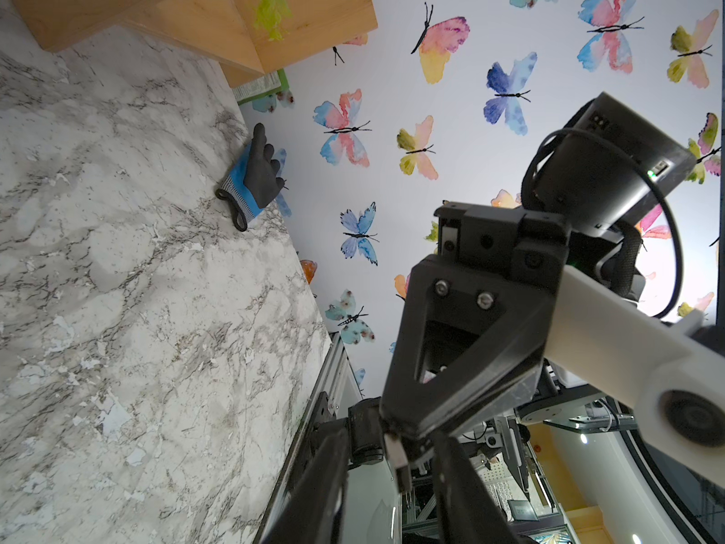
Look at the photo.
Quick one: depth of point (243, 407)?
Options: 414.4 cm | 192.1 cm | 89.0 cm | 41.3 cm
41.3 cm
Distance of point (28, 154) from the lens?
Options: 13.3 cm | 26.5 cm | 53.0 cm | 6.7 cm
26.5 cm
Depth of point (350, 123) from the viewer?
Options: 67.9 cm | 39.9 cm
67.9 cm
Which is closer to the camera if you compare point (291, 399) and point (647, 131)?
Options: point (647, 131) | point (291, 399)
point (647, 131)
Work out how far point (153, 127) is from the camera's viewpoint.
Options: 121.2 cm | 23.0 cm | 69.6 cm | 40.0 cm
40.0 cm
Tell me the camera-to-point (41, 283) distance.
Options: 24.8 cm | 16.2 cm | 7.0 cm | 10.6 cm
24.8 cm
